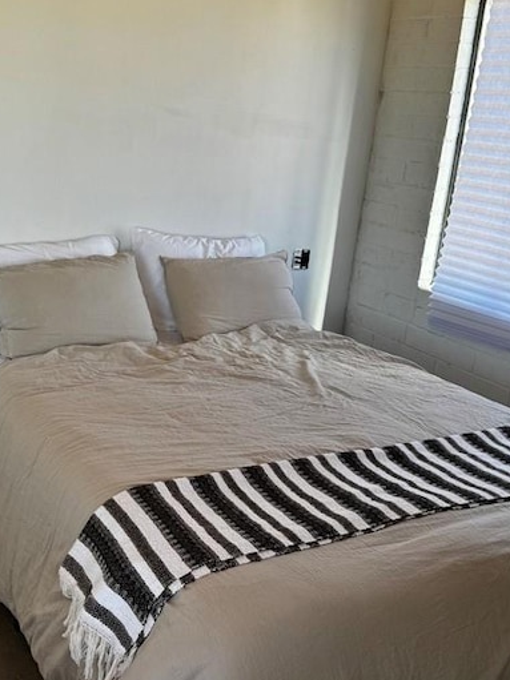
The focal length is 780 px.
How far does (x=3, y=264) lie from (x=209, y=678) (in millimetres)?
1847

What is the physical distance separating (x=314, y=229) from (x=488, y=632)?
2.38 meters

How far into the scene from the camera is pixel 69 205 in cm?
298

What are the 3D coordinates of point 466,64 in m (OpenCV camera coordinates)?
(0.92, -1.20, 3.39)

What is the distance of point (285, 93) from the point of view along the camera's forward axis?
3.46 m

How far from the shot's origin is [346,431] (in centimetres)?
227

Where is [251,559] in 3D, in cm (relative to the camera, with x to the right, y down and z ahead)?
(-1, 43, 157)

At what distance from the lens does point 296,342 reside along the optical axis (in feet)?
10.0

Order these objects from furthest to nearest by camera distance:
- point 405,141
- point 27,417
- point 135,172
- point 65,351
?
point 405,141 → point 135,172 → point 65,351 → point 27,417

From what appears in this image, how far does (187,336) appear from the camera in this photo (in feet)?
9.89

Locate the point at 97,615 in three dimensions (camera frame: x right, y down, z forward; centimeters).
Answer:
(-32, 57, 162)

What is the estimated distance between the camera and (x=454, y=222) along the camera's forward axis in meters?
3.45

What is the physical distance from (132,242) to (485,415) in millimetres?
1519

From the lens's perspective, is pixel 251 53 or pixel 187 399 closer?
pixel 187 399

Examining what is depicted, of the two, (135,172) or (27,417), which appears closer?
(27,417)

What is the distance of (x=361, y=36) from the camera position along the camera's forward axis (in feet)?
11.9

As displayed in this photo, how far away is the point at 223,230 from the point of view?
136 inches

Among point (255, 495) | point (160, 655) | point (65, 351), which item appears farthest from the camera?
point (65, 351)

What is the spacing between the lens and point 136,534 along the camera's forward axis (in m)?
1.62

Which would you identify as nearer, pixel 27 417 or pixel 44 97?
pixel 27 417

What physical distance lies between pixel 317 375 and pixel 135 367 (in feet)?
2.04

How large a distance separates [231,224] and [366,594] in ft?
7.20

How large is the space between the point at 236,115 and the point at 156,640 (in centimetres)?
244
